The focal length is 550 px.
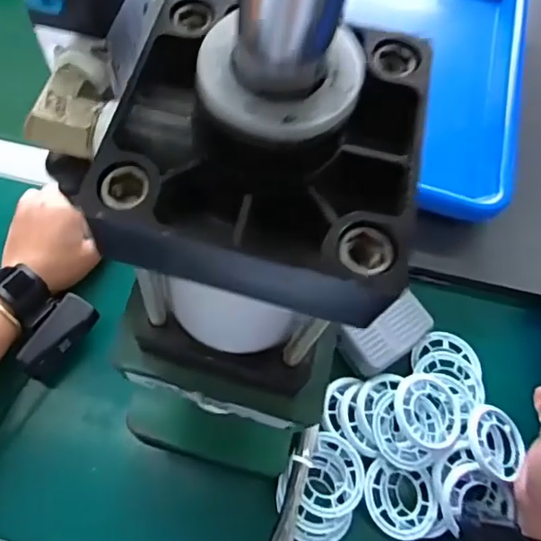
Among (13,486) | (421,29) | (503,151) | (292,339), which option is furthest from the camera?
(421,29)

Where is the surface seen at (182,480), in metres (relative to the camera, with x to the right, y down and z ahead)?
(-0.076, 0.167, 0.474)

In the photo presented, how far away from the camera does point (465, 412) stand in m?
0.499

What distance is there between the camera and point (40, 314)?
44.6 cm

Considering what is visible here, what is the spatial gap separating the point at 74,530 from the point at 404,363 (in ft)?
0.996

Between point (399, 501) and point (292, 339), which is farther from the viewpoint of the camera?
point (399, 501)

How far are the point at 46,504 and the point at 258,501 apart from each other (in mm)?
169

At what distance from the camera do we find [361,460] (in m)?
0.476

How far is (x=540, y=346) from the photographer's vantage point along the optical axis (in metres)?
0.550

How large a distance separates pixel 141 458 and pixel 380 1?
59.7 cm

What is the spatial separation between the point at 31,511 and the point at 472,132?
0.530 metres

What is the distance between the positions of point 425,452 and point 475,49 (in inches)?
16.84

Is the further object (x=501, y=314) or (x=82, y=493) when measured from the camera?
(x=501, y=314)

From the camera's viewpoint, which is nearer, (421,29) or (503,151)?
(503,151)

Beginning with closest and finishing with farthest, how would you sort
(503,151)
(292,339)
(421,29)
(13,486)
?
(292,339) → (13,486) → (503,151) → (421,29)

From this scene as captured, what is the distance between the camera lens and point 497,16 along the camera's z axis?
62.4 centimetres

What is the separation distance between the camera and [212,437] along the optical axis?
0.442 meters

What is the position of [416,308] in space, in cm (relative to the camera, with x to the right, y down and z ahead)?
(12.4, 2.8, 51.8)

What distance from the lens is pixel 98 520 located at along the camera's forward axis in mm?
458

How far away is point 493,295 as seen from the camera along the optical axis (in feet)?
1.829

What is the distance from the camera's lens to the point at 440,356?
0.521m

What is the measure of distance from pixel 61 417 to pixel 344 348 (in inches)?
9.78

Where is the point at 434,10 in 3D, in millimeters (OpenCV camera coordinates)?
(198, -320, 659)
